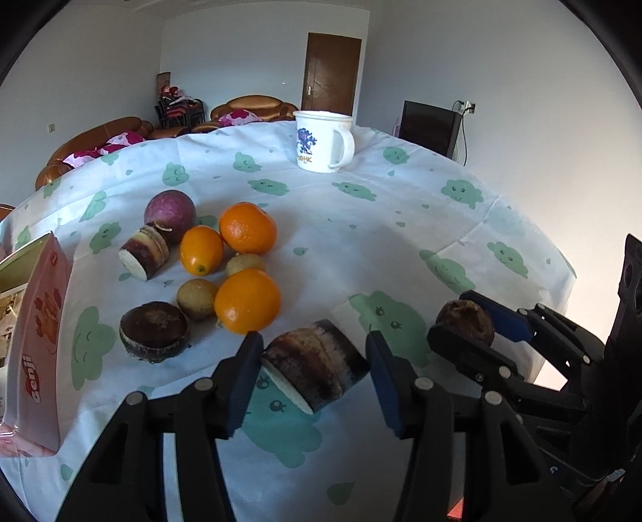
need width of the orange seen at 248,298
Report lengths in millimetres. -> 38
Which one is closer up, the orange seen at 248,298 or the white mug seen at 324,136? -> orange
